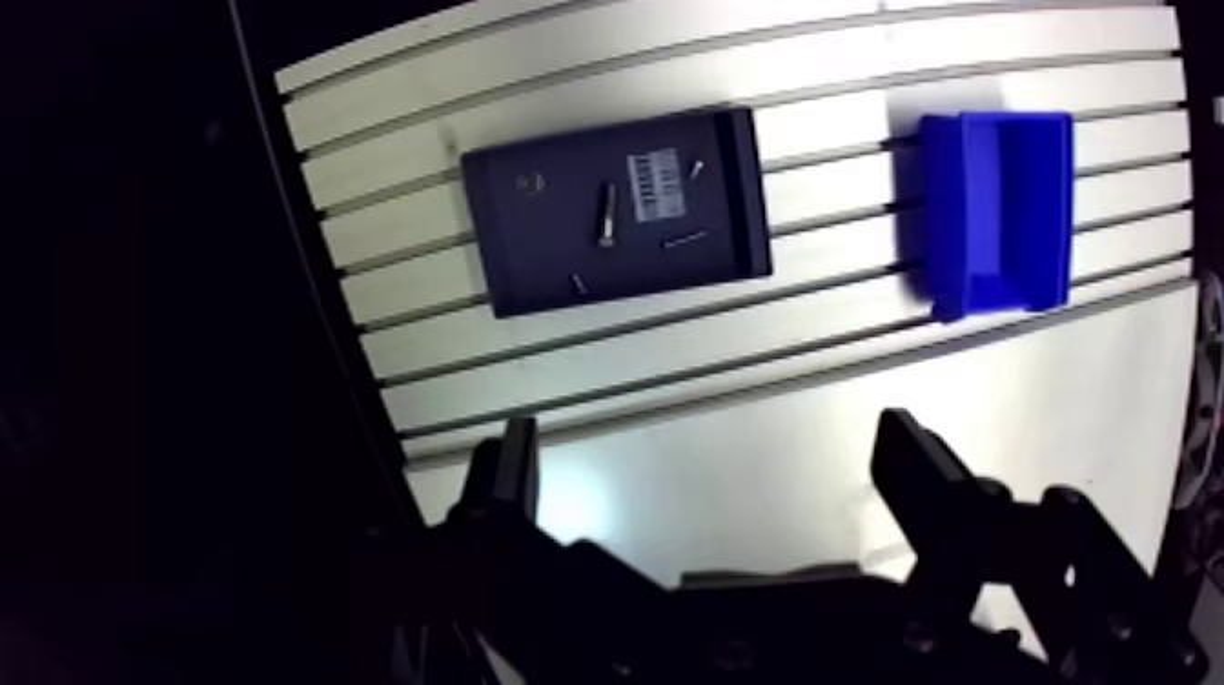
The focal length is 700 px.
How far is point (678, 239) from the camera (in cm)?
51.5
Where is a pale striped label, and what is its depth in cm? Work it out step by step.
Pixel: (651, 179)
Opposite edges: (651, 151), (661, 220)
Span in pixels = sqrt((661 - 651)^2 + (220 - 151)^2) = 70 px
Physical span ≈ 5.2 cm
Depth = focal length * physical span / span in pixels = 700 * 5.2 / 70 = 52.0 cm
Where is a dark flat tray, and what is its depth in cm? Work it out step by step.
Pixel: (527, 246)
Opposite edges: (476, 234), (762, 188)
Span in pixels = sqrt((762 - 476)^2 + (234 - 188)^2) = 290 px
Physical span ≈ 20.9 cm
Depth = focal length * physical span / span in pixels = 700 * 20.9 / 290 = 50.4 cm
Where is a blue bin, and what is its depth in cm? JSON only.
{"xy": [993, 208], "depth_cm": 50.0}
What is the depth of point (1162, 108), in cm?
46.1
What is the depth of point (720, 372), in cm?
56.3
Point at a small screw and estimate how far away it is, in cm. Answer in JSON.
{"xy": [698, 170], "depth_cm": 49.6}
